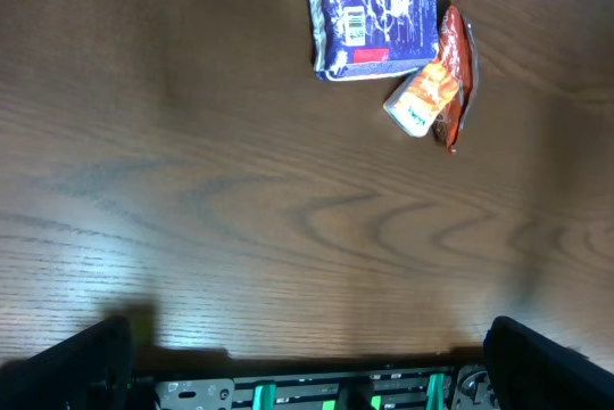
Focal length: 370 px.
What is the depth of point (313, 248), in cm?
41.0
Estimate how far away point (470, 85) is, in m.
0.43
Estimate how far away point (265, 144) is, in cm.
37.4
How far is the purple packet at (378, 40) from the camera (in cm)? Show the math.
True size ~ 12.5 cm
Edge pixels: (315, 40), (438, 40)
Size in the image = 438 - 315 = 123 px
Depth = focal length * true size / size in the image = 370 * 12.5 / 123 = 37.6 cm
